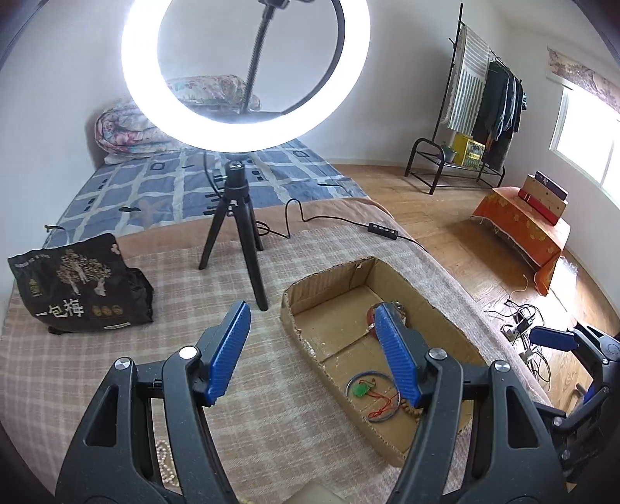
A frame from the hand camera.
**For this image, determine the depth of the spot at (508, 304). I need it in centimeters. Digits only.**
83.4

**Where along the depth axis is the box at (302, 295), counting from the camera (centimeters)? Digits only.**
31.6

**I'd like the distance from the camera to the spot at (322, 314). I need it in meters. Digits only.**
0.331

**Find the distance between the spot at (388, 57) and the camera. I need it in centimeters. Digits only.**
133.7

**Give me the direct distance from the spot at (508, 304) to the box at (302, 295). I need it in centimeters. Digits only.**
112.9

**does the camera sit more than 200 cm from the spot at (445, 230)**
No.

